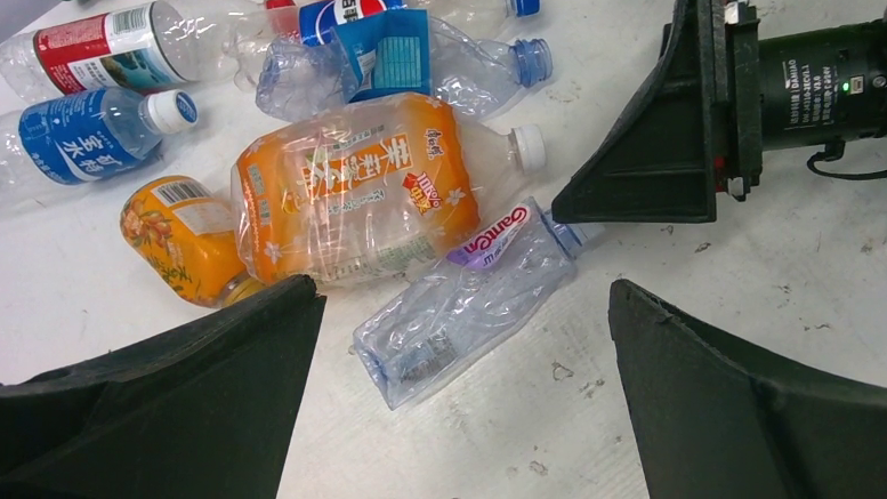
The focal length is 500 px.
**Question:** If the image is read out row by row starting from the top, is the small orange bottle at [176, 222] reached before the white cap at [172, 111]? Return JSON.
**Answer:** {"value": "no"}

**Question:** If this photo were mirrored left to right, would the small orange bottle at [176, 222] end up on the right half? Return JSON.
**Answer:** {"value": "yes"}

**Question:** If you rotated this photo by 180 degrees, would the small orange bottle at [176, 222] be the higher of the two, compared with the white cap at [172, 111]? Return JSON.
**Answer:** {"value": "yes"}

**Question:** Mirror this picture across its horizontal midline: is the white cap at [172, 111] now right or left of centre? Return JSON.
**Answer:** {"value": "left"}

